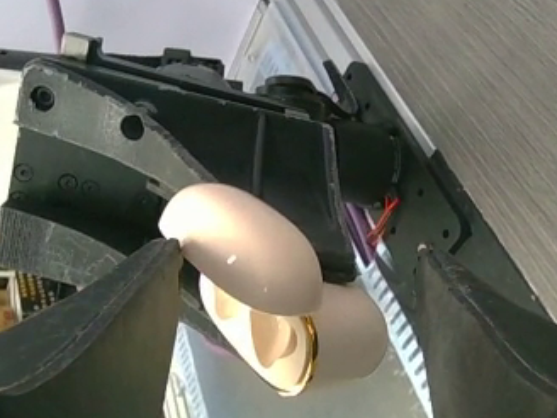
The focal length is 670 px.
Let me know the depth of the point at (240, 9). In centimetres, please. approximately 73.7 centimetres
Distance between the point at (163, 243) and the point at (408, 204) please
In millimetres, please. approximately 362 millimetres
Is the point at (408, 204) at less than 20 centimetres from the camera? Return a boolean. false
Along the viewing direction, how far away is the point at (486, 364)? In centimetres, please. approximately 8.9 centimetres
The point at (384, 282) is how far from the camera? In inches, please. approximately 20.0 inches
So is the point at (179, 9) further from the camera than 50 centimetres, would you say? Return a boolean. true
